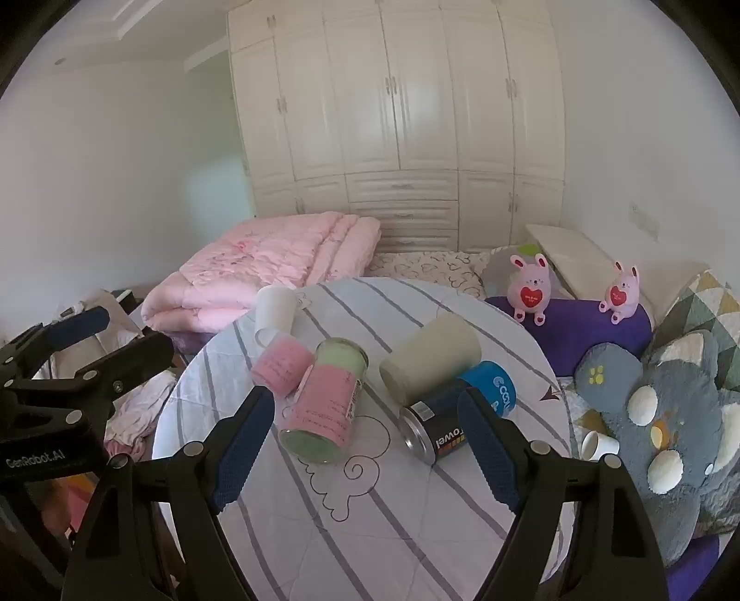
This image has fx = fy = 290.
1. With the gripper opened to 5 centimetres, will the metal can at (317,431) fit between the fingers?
no
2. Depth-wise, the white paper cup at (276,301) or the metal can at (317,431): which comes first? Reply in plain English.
Going with the metal can.
